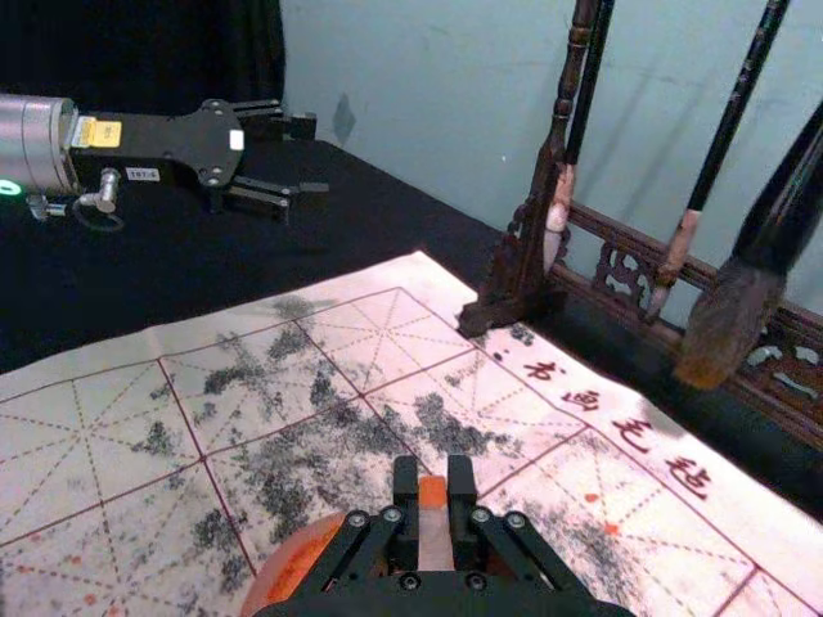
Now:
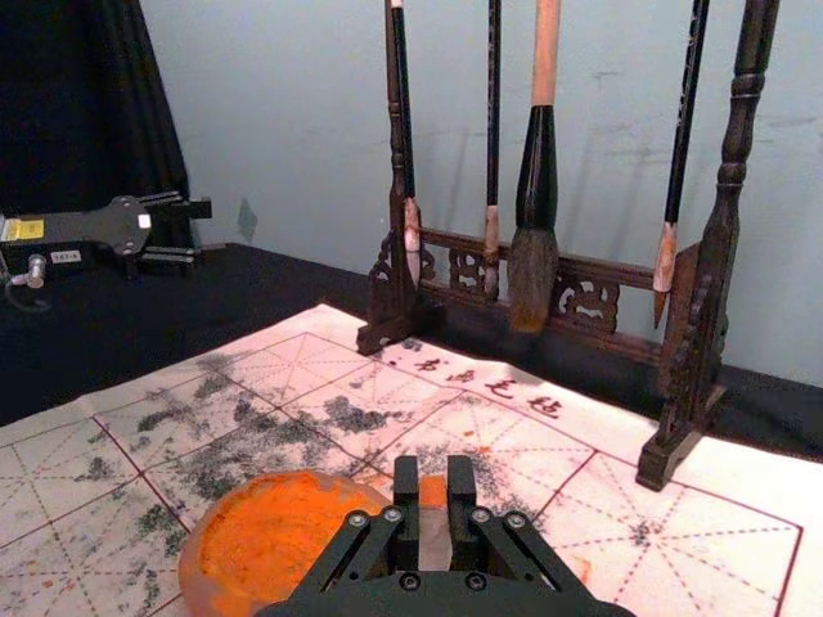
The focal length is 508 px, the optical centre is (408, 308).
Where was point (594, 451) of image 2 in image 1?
[755, 568]
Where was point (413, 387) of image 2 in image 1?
[521, 401]
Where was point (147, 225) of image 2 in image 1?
[239, 146]
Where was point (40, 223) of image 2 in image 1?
[117, 126]
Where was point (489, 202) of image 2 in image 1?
[691, 205]
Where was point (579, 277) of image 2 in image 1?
[797, 339]
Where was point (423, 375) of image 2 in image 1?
[534, 385]
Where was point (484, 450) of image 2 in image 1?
[610, 530]
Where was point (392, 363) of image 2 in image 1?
[497, 356]
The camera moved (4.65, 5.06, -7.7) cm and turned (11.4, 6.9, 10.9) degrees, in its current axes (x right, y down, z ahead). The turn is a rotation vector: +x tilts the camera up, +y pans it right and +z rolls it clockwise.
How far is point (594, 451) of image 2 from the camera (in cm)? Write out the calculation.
Same point in image 1: (755, 568)
Lens distortion: small
Without the rotation = (755, 568) rotated by (-11.4, -6.9, -10.9) degrees = (757, 611)
Disparity in x = 757 - 594 = 163 px
Pixels from centre = 757 - 408 = 349 px
Depth = (focal length · move right - pixels from centre · move ahead) / disparity = (508 · 4.65 - 349 · (-7.7)) / 163 = (2362.2 - (-2687.3)) / 163 = 5049.5 / 163 = 31.0 cm
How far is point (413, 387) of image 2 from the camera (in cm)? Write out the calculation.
Same point in image 1: (521, 401)
Lens distortion: small
Without the rotation = (521, 401) rotated by (-11.4, -6.9, -10.9) degrees = (488, 488)
Disparity in y = 488 - 387 = 101 px
Pixels from centre = 488 - 308 = 180 px
Depth = (focal length · move down - pixels from centre · move ahead) / disparity = (508 · 5.06 - 180 · (-7.7)) / 101 = (2570.48 - (-1386)) / 101 = 3956.48 / 101 = 39.2 cm
